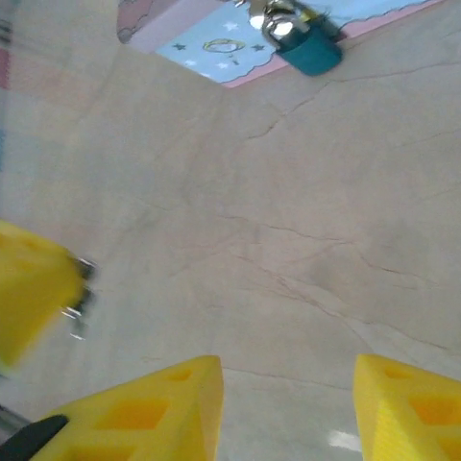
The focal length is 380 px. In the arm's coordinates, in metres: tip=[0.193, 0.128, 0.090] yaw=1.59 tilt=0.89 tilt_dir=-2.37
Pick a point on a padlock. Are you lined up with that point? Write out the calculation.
Padlock: at (309, 49)
Where the gripper would land if lowered straight down: (418, 337)
Offset right in the image ≈ -0.036 m
Offset up in the image ≈ 0.137 m
Image right, in the arm's axes = (cos(yaw), sin(yaw)) = (cos(1.59), sin(1.59)) = (-0.019, 1.000)
Image up, in the arm's axes = (-sin(yaw), cos(yaw)) = (-1.000, -0.019)
Move = offset right · image right + offset up · image up = -0.036 · (-0.019, 1.000) + 0.137 · (-1.000, -0.019) = (-0.136, -0.039) m
New position = tip + move = (0.193, 0.128) + (-0.136, -0.039) = (0.057, 0.089) m
Length of the move = √((-0.136)² + (-0.039)²) = 0.141 m
Lined up (within 0.02 m)? 0.141 ≥ 0.02, so no
